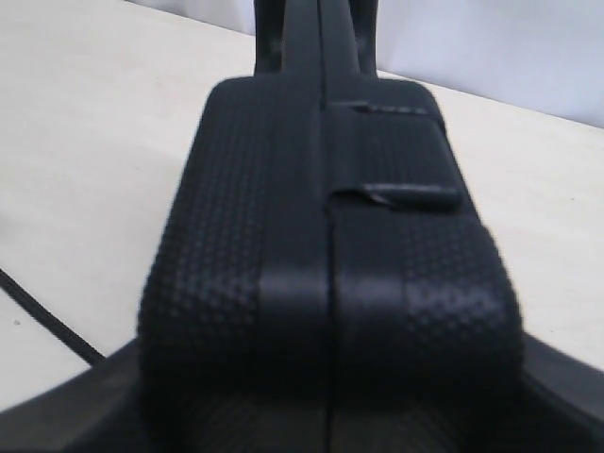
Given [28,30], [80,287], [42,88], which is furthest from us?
[28,30]

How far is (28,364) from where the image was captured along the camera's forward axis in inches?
11.00

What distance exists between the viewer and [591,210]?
1.624ft

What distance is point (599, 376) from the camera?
0.230 ft

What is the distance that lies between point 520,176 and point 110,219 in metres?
0.422

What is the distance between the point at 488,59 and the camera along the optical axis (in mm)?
558

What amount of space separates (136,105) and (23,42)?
0.550 ft

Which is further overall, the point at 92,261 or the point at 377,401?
the point at 92,261

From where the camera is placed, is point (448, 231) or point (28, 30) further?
point (28, 30)

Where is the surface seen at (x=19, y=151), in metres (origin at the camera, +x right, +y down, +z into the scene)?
(-0.242, -0.049, 0.403)

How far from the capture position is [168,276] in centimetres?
5.9

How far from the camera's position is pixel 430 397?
0.203 ft

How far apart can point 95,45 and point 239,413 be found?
1.909ft

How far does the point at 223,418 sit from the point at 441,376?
1.17 inches

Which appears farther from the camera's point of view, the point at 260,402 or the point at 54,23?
the point at 54,23

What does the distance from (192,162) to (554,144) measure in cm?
60.9

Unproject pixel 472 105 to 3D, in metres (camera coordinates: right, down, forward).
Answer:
(0.225, -0.136, 0.615)

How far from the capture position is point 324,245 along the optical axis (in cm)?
6.1

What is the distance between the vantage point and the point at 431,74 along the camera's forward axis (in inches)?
23.15

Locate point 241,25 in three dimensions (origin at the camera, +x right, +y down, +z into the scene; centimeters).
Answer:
(-7.8, -23.9, 60.9)

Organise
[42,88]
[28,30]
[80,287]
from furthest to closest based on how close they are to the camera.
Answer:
[28,30] → [42,88] → [80,287]

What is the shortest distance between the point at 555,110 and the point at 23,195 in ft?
1.914

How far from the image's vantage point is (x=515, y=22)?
1.708 ft
